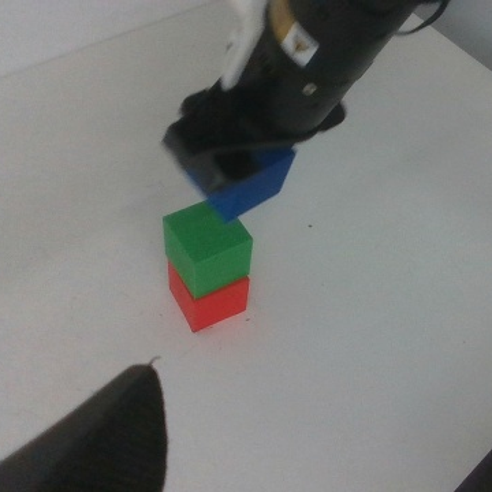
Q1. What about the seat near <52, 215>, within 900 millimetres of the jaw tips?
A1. I can't tell, because I don't see any seat.

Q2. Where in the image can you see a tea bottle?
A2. I can't spot any tea bottle.

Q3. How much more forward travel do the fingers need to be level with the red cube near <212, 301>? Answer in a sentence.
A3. To be level with the red cube near <212, 301>, the gripper must still advance 348 millimetres.

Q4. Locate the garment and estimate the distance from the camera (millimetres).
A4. I don't see the garment anywhere in the frame.

